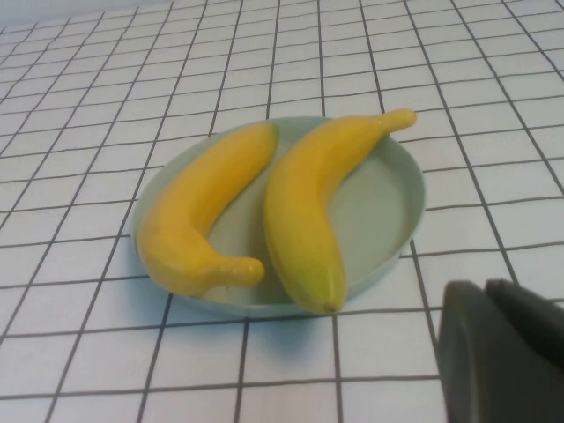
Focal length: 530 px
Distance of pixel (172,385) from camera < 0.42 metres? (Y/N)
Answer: Y.
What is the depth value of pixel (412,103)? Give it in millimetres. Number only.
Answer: 422
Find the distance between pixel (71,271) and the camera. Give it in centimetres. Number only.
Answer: 32.4
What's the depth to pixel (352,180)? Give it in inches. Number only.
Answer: 13.6
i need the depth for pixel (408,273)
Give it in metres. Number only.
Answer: 0.279
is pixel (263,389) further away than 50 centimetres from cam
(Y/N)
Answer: N.
